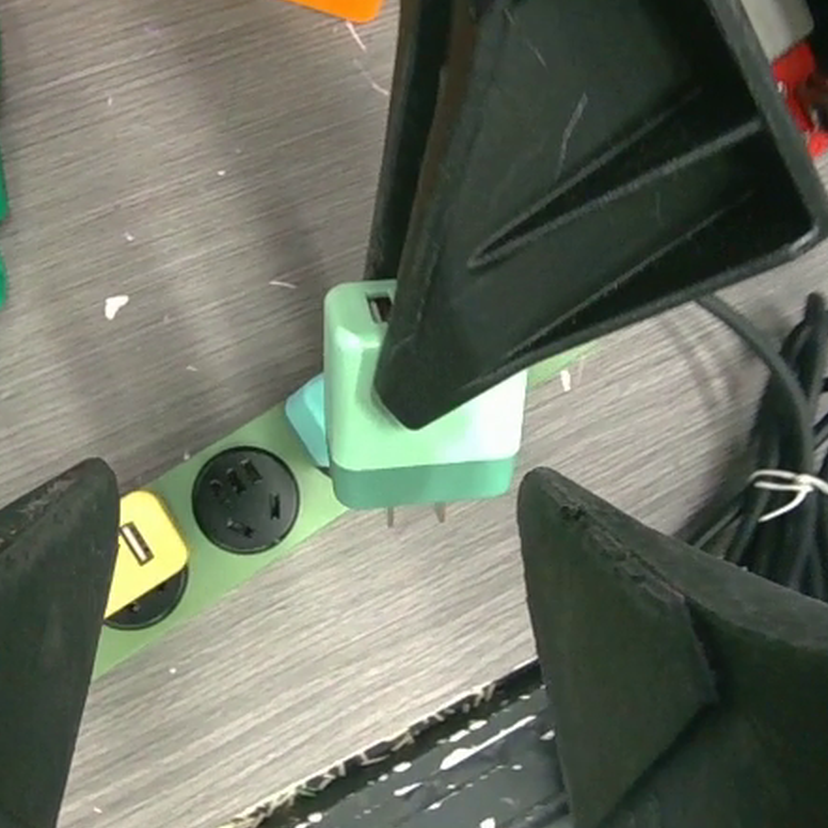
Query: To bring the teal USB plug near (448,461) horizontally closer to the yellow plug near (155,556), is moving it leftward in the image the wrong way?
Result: no
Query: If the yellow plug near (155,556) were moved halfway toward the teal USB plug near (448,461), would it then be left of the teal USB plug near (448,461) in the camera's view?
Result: yes
